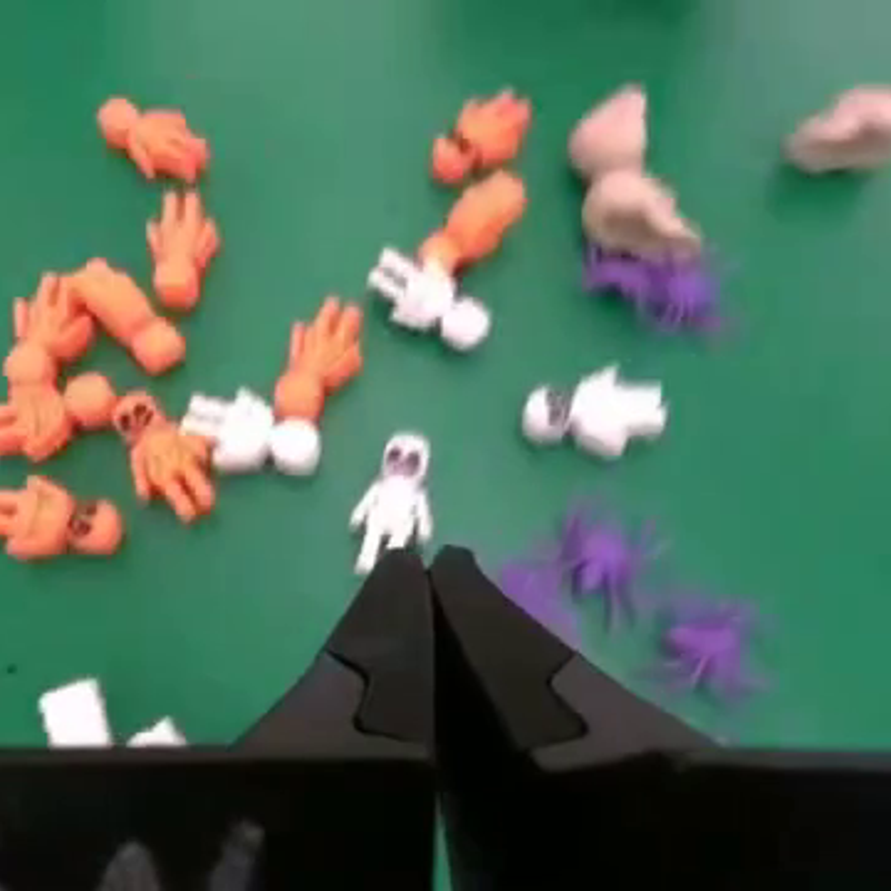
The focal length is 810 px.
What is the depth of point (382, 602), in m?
0.087
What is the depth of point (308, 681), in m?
0.069
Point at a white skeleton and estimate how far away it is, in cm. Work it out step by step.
Location: (394, 498)
Edge pixels: (356, 503), (428, 500)
Size in pixels = sqrt((428 - 356)^2 + (503 - 500)^2) = 72 px
Physical size: about 1.7 cm
Distance from the camera = focal length * physical size / size in pixels = 810 * 1.7 / 72 = 19.1 cm
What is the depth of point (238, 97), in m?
0.262
